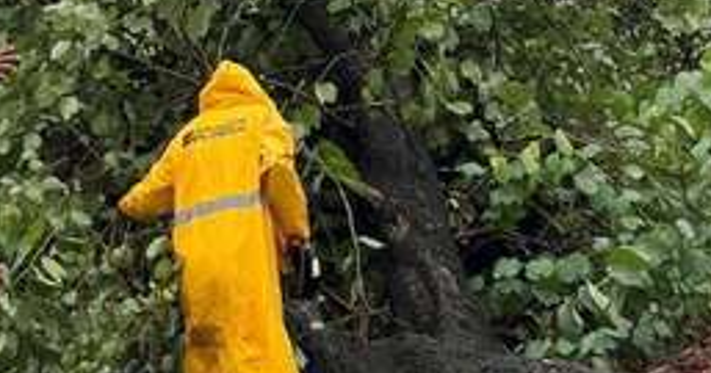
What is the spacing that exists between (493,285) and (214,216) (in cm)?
112

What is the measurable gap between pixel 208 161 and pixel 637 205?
4.85 feet

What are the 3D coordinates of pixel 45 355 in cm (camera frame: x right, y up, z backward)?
(-93, -51, -530)

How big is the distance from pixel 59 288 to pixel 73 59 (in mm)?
711

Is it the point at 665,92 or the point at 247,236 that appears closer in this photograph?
the point at 247,236

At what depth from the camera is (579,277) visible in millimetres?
5571

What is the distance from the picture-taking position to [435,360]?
5011mm

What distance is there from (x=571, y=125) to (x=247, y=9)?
1.27 meters

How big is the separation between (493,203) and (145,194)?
4.13 ft

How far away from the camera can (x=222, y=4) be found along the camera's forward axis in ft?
19.4

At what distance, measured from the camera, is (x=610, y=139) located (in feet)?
20.3

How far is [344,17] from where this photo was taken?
5.98m

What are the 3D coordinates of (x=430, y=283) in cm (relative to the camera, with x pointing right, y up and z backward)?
(23, -30, -559)

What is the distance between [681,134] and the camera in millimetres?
6100

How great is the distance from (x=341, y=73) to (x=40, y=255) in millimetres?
1280

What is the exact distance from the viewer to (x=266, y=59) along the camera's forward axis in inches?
242

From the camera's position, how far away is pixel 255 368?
5.09 metres

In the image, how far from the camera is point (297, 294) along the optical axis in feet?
19.1

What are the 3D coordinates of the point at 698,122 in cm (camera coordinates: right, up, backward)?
(116, 21, -614)
